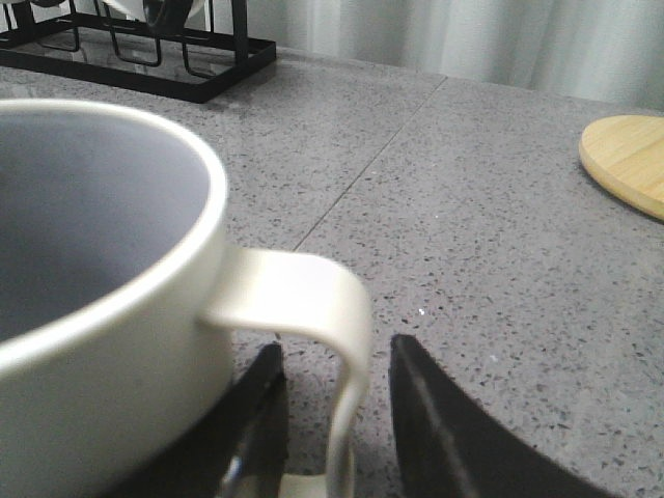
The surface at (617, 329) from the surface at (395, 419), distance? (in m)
About 0.131 m
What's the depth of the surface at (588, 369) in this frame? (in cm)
About 17.9 cm
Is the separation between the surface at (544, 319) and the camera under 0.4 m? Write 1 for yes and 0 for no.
1
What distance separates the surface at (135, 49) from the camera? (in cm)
About 44.8 cm
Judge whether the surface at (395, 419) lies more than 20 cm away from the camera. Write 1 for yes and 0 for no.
0
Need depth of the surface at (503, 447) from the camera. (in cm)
About 7.1 cm
